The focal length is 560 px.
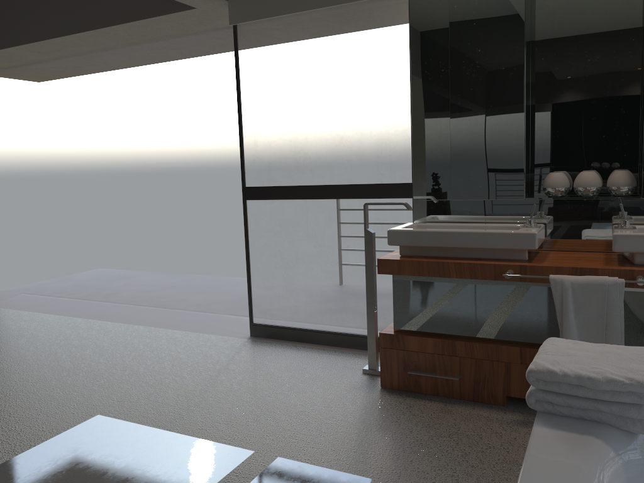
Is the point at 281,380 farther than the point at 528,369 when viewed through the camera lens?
Yes

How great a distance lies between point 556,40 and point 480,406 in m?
1.99

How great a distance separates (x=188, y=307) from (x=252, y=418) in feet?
8.04

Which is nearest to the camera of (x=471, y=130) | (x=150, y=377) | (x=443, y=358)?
(x=443, y=358)

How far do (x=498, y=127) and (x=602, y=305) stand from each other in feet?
3.62

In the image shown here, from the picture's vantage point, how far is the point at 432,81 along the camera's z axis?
3149mm

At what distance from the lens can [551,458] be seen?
1.28 meters

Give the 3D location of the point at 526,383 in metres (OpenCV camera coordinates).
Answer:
(0.98, 0.70, 2.66)

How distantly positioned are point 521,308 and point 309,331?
5.18 ft

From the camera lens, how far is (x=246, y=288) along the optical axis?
570cm

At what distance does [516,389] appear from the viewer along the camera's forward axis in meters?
2.69

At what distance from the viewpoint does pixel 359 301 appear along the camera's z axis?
9.25 m

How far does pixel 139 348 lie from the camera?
3877 millimetres

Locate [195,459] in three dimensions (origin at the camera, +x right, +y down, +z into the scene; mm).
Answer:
(-528, 936, 2337)

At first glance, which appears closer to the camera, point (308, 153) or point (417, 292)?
point (417, 292)

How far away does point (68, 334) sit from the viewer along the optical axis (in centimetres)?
429

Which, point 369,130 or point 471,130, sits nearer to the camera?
point 471,130

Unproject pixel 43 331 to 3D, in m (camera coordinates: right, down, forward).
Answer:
(-2.19, 0.75, 4.39)

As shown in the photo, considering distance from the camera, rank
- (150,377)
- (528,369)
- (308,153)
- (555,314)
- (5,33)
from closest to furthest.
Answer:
(528,369) < (555,314) < (150,377) < (5,33) < (308,153)

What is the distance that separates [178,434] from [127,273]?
4.68 meters

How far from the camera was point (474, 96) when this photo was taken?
3036 millimetres

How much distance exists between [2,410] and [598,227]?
127 inches

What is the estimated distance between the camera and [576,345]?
5.51 ft
